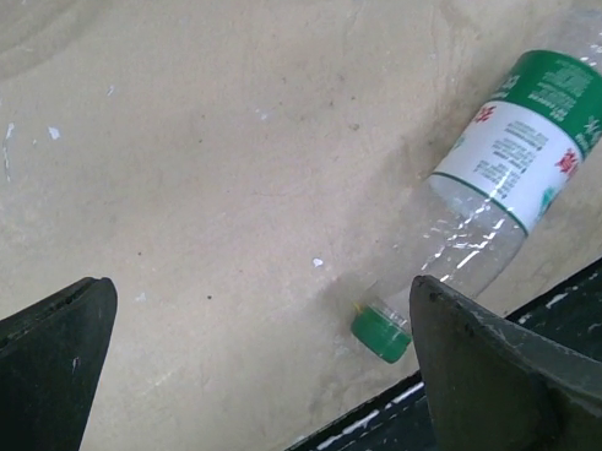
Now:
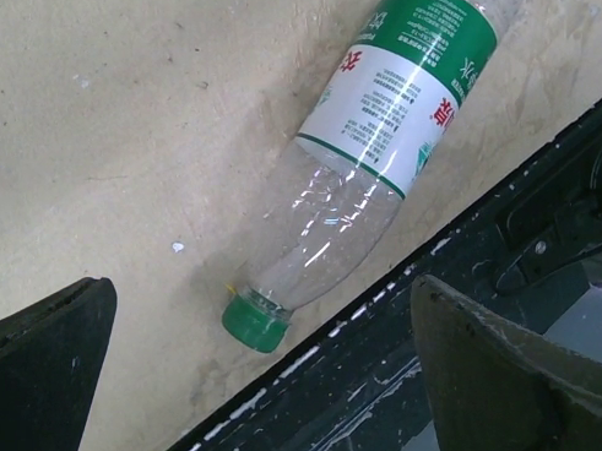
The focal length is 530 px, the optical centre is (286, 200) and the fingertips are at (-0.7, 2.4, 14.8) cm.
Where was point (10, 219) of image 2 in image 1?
[191, 218]
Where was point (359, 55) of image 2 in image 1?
[493, 109]
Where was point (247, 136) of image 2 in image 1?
[386, 174]
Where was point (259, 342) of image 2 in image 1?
[384, 350]
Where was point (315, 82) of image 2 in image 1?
[449, 134]
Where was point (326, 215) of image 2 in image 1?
[457, 240]
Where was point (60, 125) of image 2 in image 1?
[241, 147]
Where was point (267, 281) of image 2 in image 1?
[392, 303]
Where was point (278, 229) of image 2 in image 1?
[404, 258]
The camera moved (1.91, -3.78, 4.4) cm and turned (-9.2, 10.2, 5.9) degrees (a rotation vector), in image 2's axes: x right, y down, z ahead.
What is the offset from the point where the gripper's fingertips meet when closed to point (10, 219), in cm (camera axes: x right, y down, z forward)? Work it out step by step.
Same point in image 1: (191, 218)
Lens distortion: small
Without the rotation = (191, 218) rotated by (9.2, -10.2, -5.9) degrees = (86, 147)
Parallax in x = 86 - 10 = 76 px
Pixels from centre = 86 - 286 = -200 px
Depth = (focal length · move right - pixels from centre · move ahead) / parallax = (530 · 1.91 - (-200) · 4.4) / 76 = (1012.3 - (-880)) / 76 = 1892.3 / 76 = 24.9 cm
Right of the camera = (x - centre x) · depth / focal length = (10 - 286) · 24.9 / 530 = -13.0 cm
Down from the camera = (y - centre y) · depth / focal length = (219 - 200) · 24.9 / 530 = 0.9 cm
From the fingertips = (right, down, depth) - fingertips = (-13.0, 0.9, 24.9) - (-0.7, 2.4, 14.8) = (-12.3, -1.5, 10.1) cm
Between the fingers? no
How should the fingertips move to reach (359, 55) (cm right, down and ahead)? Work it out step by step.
Same point in image 1: (493, 109)
Lens distortion: small
Without the rotation = (493, 109) rotated by (9.2, -10.2, -5.9) degrees = (382, 9)
Parallax in y = 9 - 55 = -46 px
Pixels from centre = 9 - 200 = -191 px
Depth = (focal length · move down - pixels from centre · move ahead) / parallax = (530 · (-3.78) - (-191) · 4.4) / (-46) = (-2003.4 - (-840.4)) / (-46) = -1163 / (-46) = 25.3 cm
Right of the camera = (x - centre x) · depth / focal length = (359 - 286) · 25.3 / 530 = 3.5 cm
Down from the camera = (y - centre y) · depth / focal length = (55 - 200) · 25.3 / 530 = -6.9 cm
From the fingertips = (right, down, depth) - fingertips = (3.5, -6.9, 25.3) - (-0.7, 2.4, 14.8) = (4.2, -9.3, 10.5) cm
Between the fingers? no
